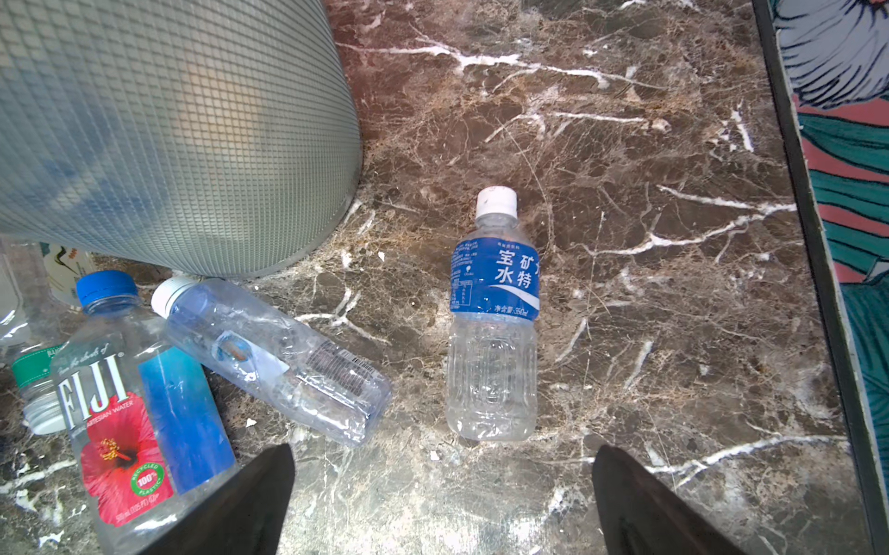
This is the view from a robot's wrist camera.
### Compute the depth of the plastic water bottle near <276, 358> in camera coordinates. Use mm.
204 millimetres

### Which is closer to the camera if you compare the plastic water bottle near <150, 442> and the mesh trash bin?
the mesh trash bin

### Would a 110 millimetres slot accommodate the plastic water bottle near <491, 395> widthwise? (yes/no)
yes

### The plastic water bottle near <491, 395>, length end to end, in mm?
161 millimetres

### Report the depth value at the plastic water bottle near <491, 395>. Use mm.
193 millimetres

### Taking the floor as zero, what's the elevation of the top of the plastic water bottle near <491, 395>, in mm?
64 millimetres

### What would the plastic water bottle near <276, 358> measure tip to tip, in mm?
184 millimetres

